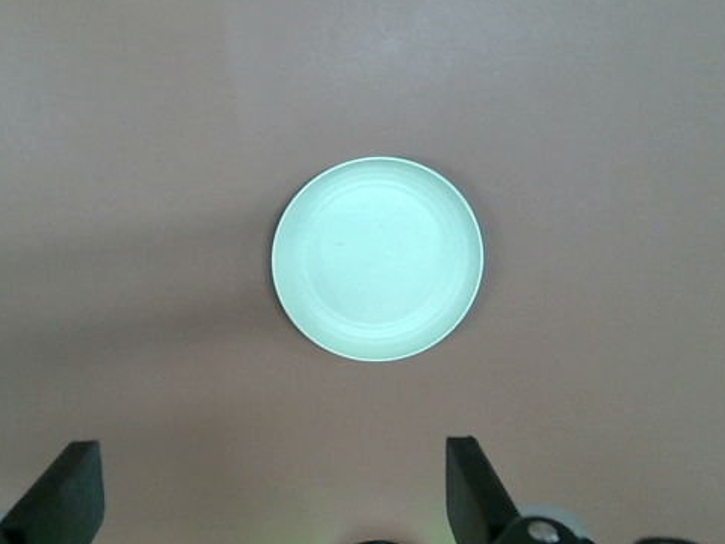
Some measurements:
The green plate is approximately 0.231 meters in width.
The green plate has a depth from the camera of 0.645 meters.
